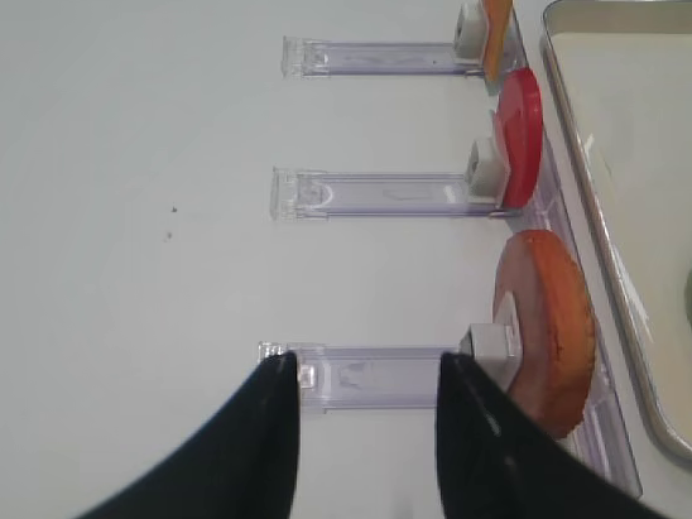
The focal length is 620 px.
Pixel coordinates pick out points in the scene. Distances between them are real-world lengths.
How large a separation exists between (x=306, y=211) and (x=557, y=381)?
214 mm

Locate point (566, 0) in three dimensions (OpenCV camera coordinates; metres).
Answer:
(0.176, -0.207, 0.486)

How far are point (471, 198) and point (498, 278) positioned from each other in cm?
7.7

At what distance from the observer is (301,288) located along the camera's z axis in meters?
0.380

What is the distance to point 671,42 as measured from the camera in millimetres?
484

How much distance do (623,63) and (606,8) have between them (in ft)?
0.165

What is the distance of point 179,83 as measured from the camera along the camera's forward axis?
1.600 feet

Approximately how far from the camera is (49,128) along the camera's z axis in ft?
1.536

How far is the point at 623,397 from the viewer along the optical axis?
32.8 centimetres

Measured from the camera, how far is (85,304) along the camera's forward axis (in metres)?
0.384

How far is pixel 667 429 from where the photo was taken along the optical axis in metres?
0.305

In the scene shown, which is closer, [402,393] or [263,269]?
[402,393]

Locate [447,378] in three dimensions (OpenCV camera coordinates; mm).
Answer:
(18, 20, 108)

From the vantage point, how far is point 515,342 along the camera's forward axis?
0.940ft

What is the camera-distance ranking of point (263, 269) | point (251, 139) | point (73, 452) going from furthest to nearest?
point (251, 139), point (263, 269), point (73, 452)

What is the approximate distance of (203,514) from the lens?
6.7 centimetres

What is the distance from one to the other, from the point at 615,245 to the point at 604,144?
8.8cm

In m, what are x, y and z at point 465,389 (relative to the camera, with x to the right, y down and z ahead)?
(0.019, 0.021, 0.100)

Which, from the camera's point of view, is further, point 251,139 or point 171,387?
point 251,139

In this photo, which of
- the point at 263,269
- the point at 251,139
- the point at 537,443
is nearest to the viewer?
the point at 537,443

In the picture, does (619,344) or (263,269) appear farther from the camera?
(263,269)

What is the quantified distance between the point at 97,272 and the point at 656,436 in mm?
333

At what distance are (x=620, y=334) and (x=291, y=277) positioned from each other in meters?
0.194
